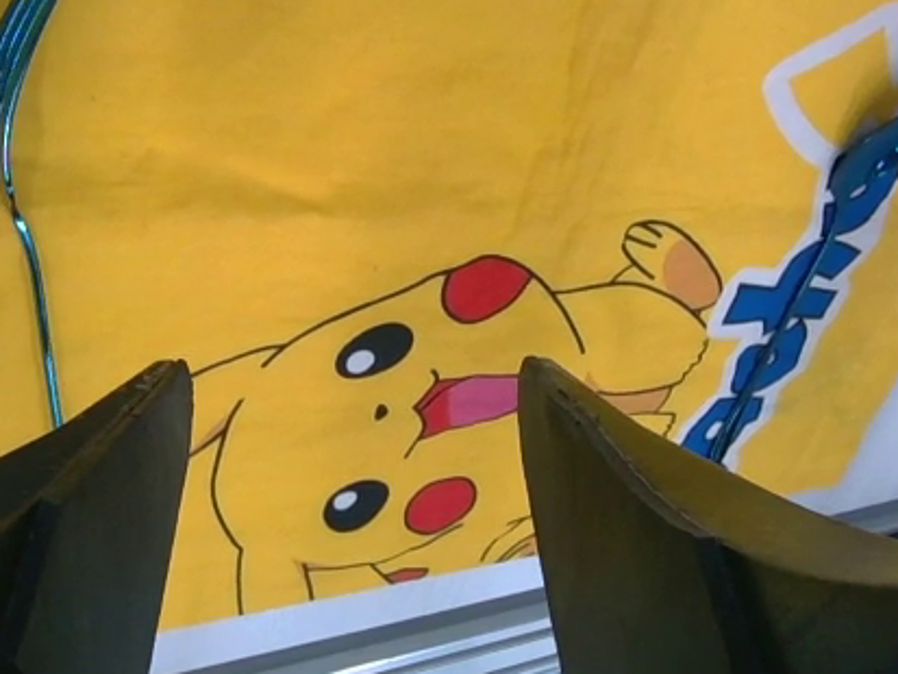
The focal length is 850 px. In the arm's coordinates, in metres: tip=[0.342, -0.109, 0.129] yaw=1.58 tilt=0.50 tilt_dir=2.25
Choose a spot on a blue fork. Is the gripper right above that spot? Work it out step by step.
Blue fork: at (1, 103)
Spot straight below the gripper: (198, 141)
Gap right in the picture ~ -0.048 m
Gap up in the picture ~ 0.022 m
Picture right, in the arm's axes = (cos(yaw), sin(yaw)) = (cos(1.58), sin(1.58)) = (-0.009, 1.000)
Picture up, in the arm's axes = (-sin(yaw), cos(yaw)) = (-1.000, -0.009)
Move = gap right * picture right + gap up * picture up = -0.048 * (-0.009, 1.000) + 0.022 * (-1.000, -0.009) = (-0.022, -0.048) m
New position = tip + move = (0.342, -0.109) + (-0.022, -0.048) = (0.320, -0.157) m
Distance to move = sqrt((-0.022)**2 + (-0.048)**2) = 0.053 m
Lined up (within 0.02 m)? 0.053 >= 0.02, so no
